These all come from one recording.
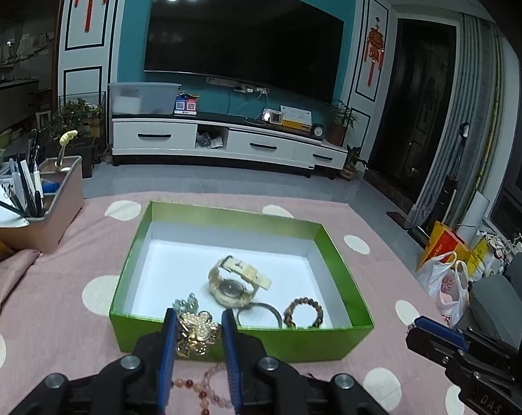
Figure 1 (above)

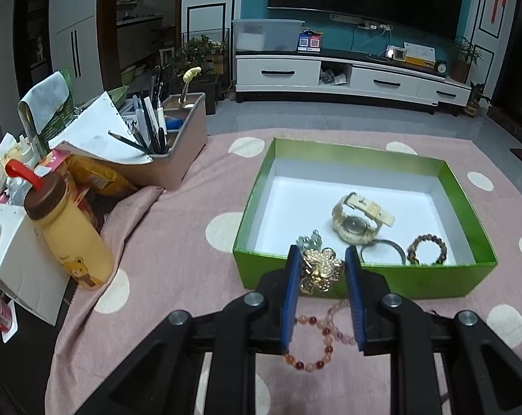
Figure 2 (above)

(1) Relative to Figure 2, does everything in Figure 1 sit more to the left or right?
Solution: left
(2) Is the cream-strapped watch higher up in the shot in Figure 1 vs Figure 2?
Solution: no
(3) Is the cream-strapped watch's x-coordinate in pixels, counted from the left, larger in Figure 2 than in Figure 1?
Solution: yes
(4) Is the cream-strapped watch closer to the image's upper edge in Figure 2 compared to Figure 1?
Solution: yes
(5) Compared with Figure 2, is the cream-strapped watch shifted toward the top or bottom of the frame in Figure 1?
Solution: bottom
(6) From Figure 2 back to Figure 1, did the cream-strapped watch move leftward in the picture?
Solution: yes
